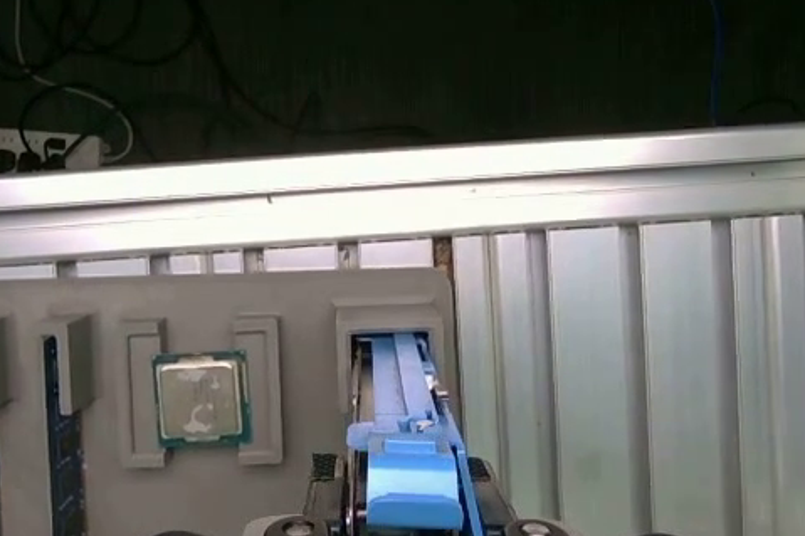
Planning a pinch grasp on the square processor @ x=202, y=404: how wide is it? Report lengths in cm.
3.5 cm
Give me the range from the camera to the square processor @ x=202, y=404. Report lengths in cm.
26.2 cm
